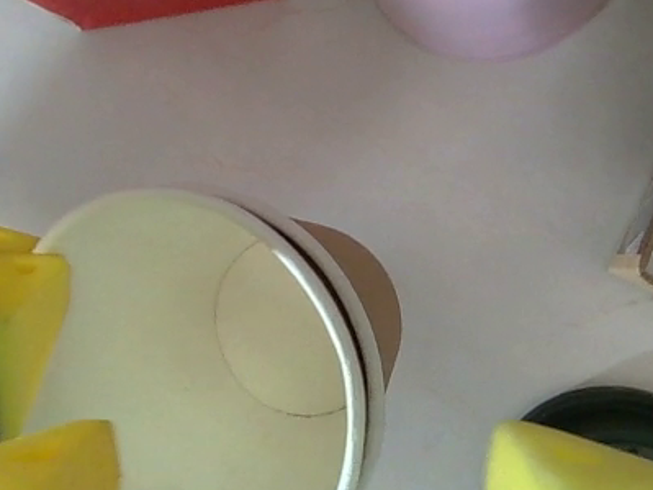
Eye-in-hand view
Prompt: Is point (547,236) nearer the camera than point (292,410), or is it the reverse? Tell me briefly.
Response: point (292,410)

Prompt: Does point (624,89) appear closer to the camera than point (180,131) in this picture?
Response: yes

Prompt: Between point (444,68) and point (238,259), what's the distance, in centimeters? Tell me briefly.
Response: Straight line: 12.8 cm.

